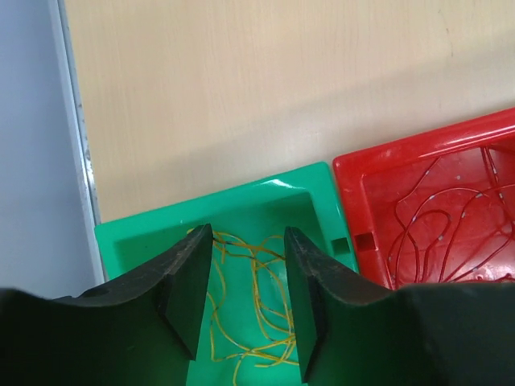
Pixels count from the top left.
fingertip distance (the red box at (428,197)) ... 4 inches
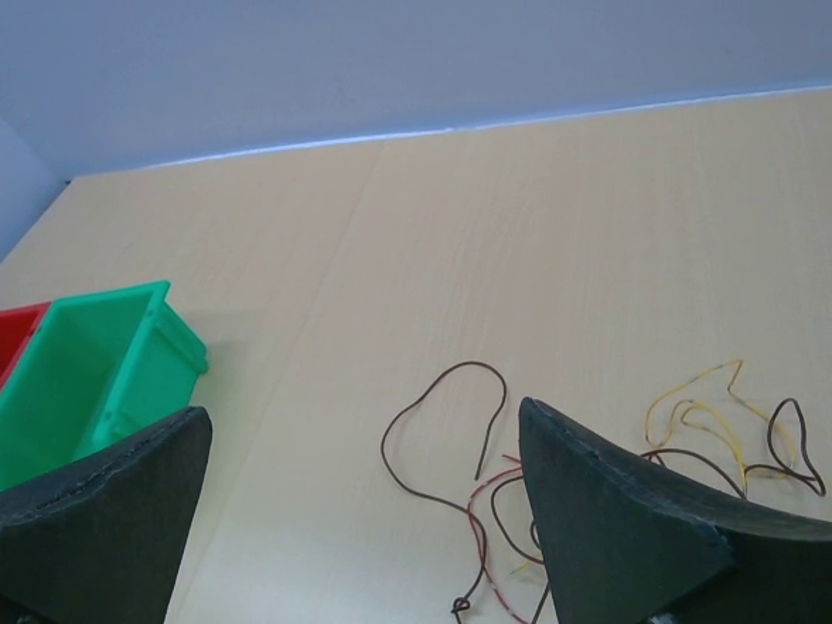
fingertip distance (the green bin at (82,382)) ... 17 inches
